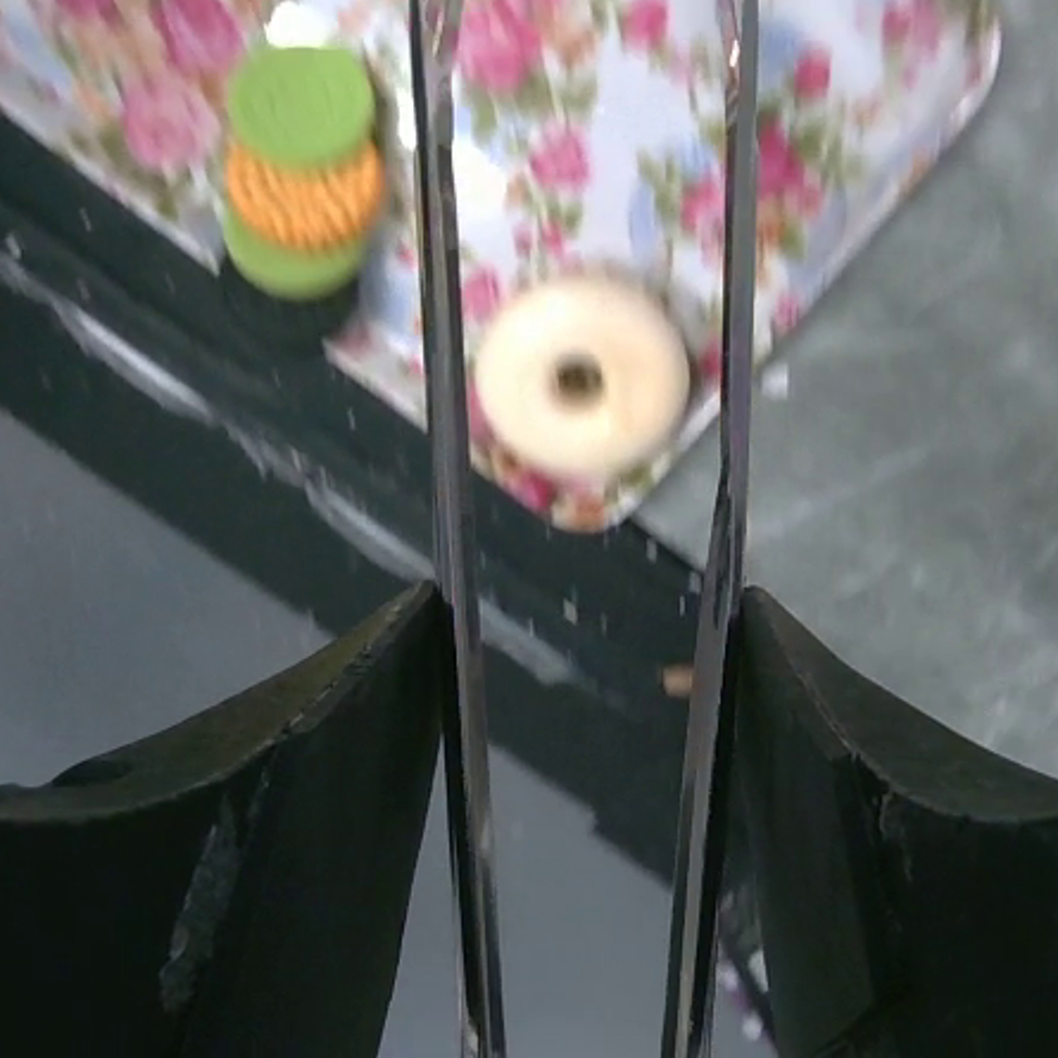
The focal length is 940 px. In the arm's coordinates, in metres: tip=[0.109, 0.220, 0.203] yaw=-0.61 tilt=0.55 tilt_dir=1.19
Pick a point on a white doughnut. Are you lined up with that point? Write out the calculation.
White doughnut: at (581, 362)
Going straight down, the gripper lands at: (683, 369)
Error right in the picture ≈ -0.032 m
Error up in the picture ≈ 0.003 m
Picture right, in the arm's axes = (cos(yaw), sin(yaw)) = (cos(-0.61), sin(-0.61)) = (0.820, -0.573)
Picture up, in the arm's axes = (-sin(yaw), cos(yaw)) = (0.573, 0.820)
Move = error right * picture right + error up * picture up = -0.032 * (0.820, -0.573) + 0.003 * (0.573, 0.820) = (-0.025, 0.021) m
Target = tip + move = (0.109, 0.220) + (-0.025, 0.021) = (0.084, 0.241) m
Length of the move = sqrt((-0.025)^2 + 0.021^2) = 0.033 m
Lined up (within 0.02 m)? 0.033 >= 0.02, so no
